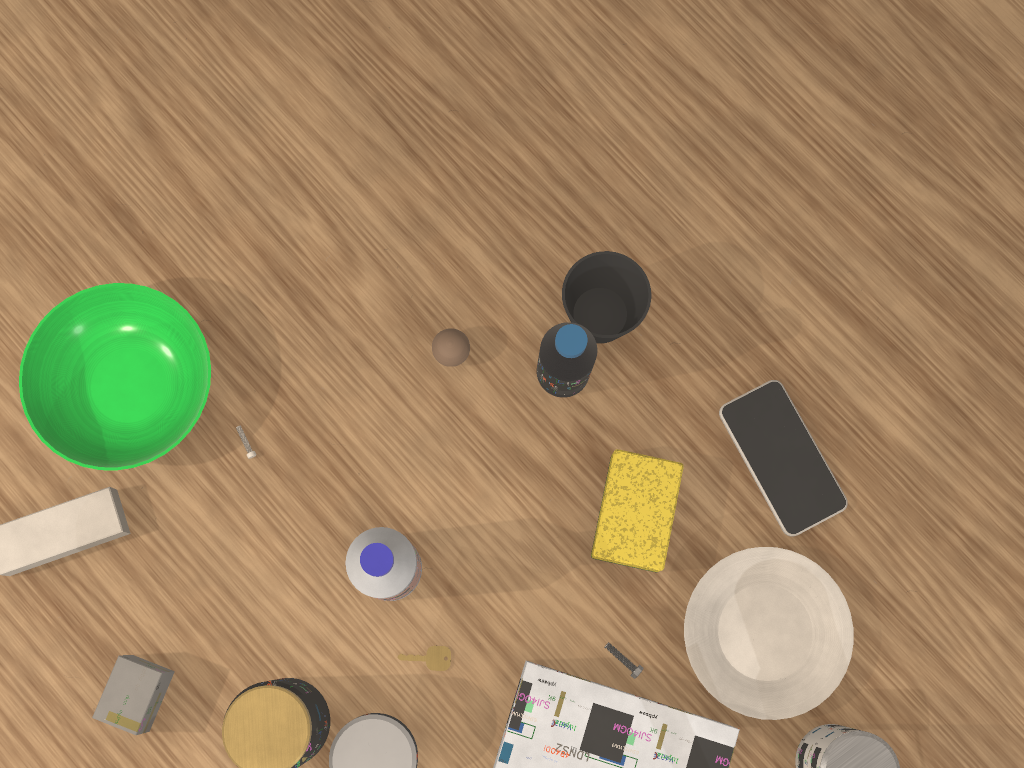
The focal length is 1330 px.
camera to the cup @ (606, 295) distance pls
approx. 141 cm
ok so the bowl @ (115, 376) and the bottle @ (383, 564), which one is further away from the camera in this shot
the bowl
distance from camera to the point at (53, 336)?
approx. 136 cm
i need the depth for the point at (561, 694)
approx. 127 cm
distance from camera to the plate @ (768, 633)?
approx. 134 cm
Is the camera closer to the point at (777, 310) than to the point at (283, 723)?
no
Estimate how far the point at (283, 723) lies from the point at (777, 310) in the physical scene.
approx. 66 cm
